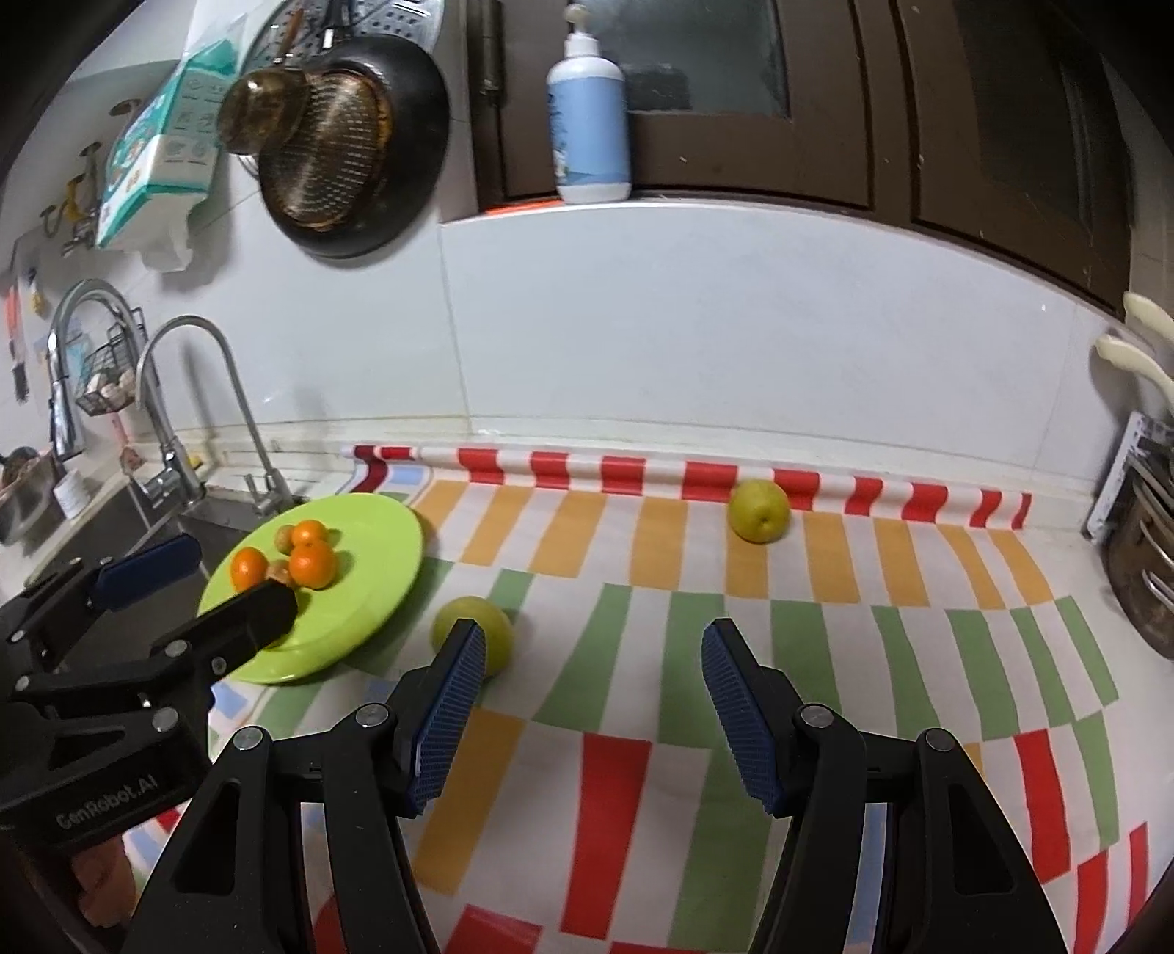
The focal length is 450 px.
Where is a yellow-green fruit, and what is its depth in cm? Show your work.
Position in the image: (760, 508)
Opposite edges: (759, 480), (759, 543)
Size in the image = 543 − 480 = 63 px
Real size ≈ 4.8 cm
Depth = focal length × real size ÷ size in the image = 450 × 4.8 ÷ 63 = 34.3 cm
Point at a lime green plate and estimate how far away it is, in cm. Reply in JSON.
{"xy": [376, 538], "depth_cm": 35.5}
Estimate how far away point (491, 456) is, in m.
0.41
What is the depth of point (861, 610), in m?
0.27
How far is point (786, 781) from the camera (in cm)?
6.2
